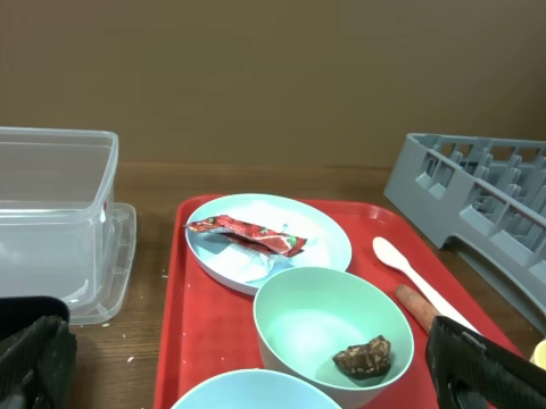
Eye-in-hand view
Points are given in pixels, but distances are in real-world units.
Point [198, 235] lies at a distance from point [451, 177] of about 13 inches.
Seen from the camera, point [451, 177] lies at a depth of 19 inches.
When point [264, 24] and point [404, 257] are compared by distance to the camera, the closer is point [404, 257].
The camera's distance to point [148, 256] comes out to 15 inches.
